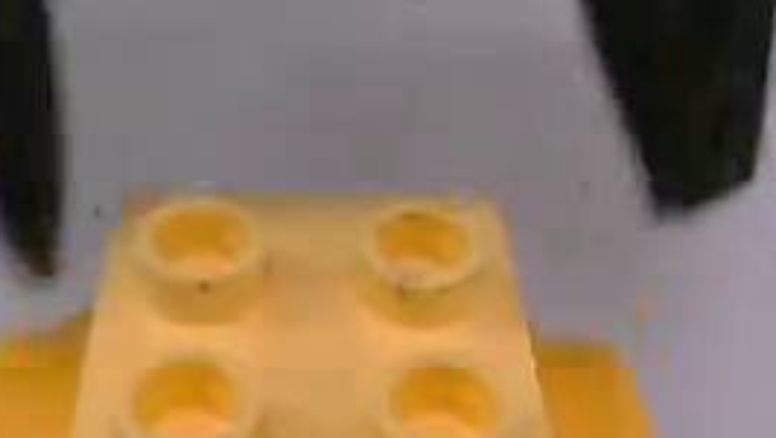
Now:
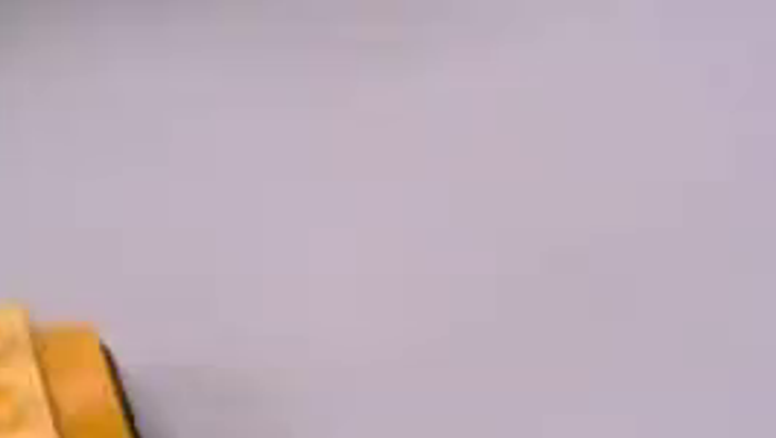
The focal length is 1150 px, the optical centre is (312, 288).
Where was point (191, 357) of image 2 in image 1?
out of view
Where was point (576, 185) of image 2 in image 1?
out of view
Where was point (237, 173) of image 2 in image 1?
out of view
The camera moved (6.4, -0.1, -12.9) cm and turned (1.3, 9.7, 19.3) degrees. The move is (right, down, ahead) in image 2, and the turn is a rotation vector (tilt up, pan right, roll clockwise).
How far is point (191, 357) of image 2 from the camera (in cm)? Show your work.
Match in image 1: out of view, so can't triangulate
Estimated depth ~ 25.9 cm
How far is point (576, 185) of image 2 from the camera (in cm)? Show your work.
Match in image 1: out of view, so can't triangulate
Estimated depth ~ 29.0 cm
